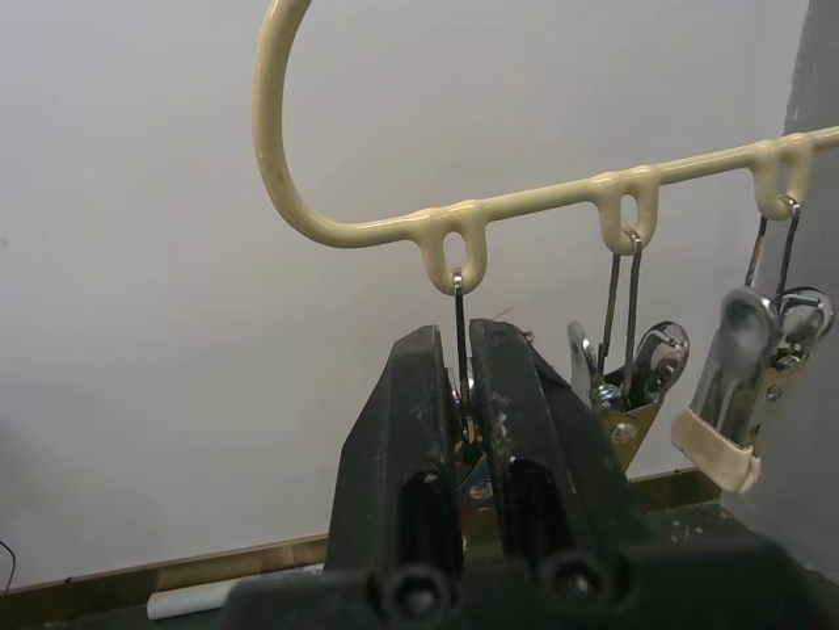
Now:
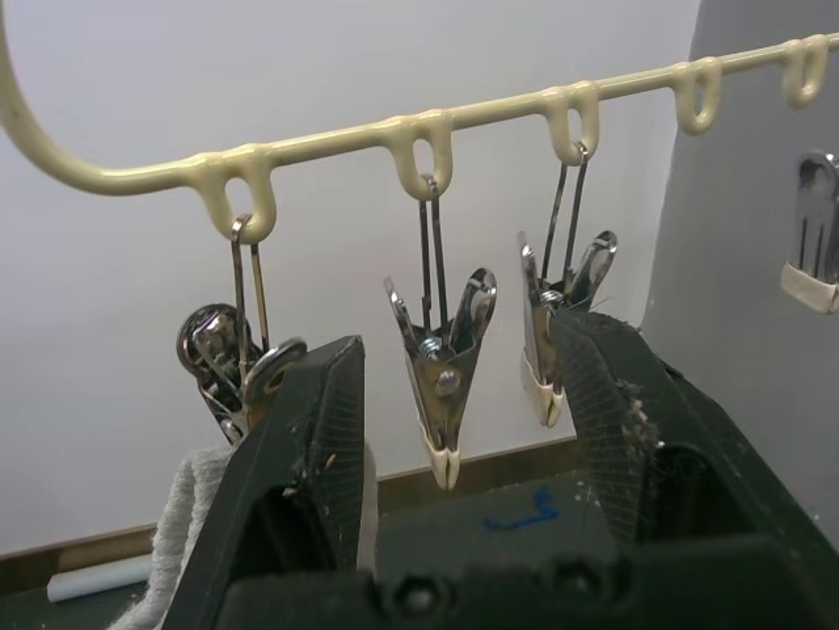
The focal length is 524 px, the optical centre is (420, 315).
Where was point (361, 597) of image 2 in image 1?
on the gripper
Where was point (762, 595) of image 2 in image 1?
on the gripper
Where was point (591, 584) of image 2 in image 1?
on the gripper
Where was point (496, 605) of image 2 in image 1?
on the gripper
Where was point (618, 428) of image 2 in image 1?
on the gripper
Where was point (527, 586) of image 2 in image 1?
on the gripper
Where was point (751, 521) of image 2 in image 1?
on the gripper
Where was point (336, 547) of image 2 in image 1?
on the gripper
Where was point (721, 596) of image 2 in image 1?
on the gripper
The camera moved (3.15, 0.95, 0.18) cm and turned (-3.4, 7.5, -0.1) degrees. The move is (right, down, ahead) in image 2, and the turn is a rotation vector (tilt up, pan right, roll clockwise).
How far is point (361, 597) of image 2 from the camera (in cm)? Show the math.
Match in image 1: it moves with the camera, so can't triangulate
Depth by eye ≈ 5.6 cm
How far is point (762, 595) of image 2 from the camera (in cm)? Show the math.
Match in image 1: it moves with the camera, so can't triangulate
Depth by eye ≈ 5.0 cm
